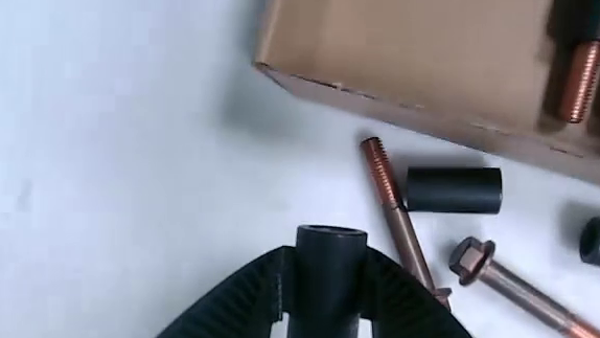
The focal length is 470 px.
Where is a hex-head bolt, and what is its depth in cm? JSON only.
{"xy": [541, 306], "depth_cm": 17.7}
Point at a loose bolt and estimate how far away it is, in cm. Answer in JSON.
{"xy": [397, 215], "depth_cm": 18.7}
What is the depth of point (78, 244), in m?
0.212
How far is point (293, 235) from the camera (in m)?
0.198
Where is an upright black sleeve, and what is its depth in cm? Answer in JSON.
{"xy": [324, 306], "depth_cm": 12.8}
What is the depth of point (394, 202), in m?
0.187
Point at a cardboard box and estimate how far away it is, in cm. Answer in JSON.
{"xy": [437, 39], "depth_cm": 19.0}
